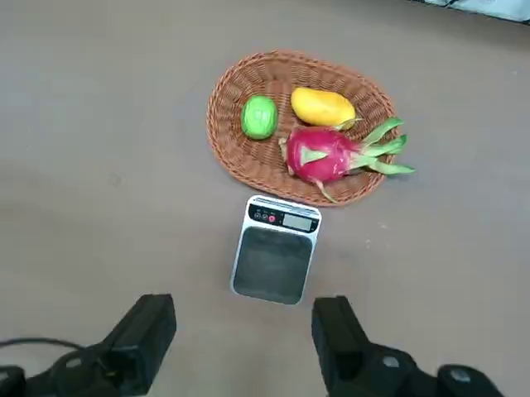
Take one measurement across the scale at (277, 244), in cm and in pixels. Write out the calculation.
Physical size ≈ 14.6 cm
Opposite edges: (238, 242), (311, 257)
Apparent size = √((311 − 238)² + (257 − 242)²) = 75 px
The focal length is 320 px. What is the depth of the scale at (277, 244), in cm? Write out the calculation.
Depth = focal length × physical size / apparent size = 320 × 14.6 / 75 = 62.3 cm
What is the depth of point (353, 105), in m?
0.607
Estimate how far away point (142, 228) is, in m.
0.654
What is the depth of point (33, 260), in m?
0.664
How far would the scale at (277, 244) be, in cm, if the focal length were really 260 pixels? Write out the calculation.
Depth = focal length × physical size / apparent size = 260 × 14.6 / 75 = 50.6 cm
